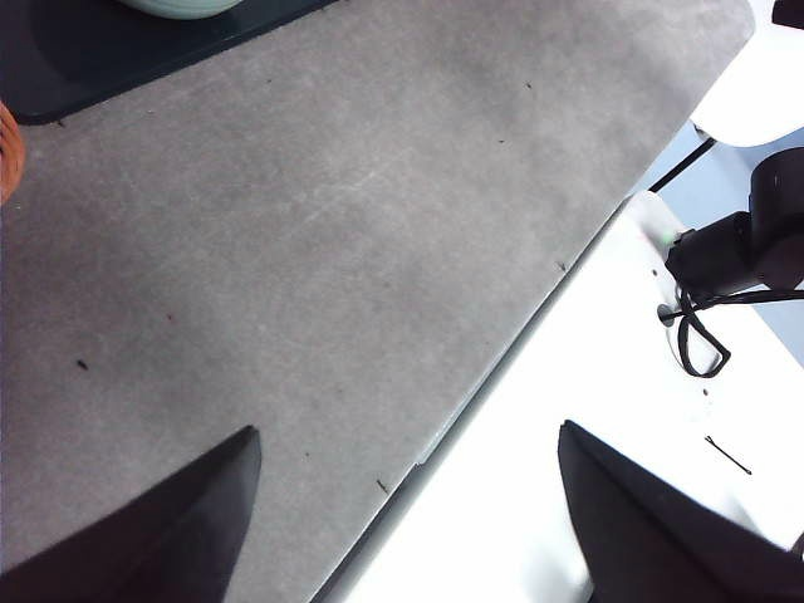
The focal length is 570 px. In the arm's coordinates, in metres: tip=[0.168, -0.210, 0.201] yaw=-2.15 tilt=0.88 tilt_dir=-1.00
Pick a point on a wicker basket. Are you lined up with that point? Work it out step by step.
Wicker basket: at (13, 147)
Spot straight below the gripper: (243, 506)
Offset right in the image ≈ -0.112 m
Offset up in the image ≈ 0.117 m
Image right, in the arm's axes = (cos(yaw), sin(yaw)) = (cos(-2.15), sin(-2.15)) = (-0.547, -0.837)
Image up, in the arm's axes = (-sin(yaw), cos(yaw)) = (0.837, -0.547)
Move = offset right * image right + offset up * image up = -0.112 * (-0.547, -0.837) + 0.117 * (0.837, -0.547) = (0.159, 0.030) m
New position = tip + move = (0.168, -0.210) + (0.159, 0.030) = (0.327, -0.180) m
Distance to move = sqrt(0.159^2 + 0.030^2) = 0.162 m
Lined up (within 0.02 m)? 0.162 >= 0.02, so no
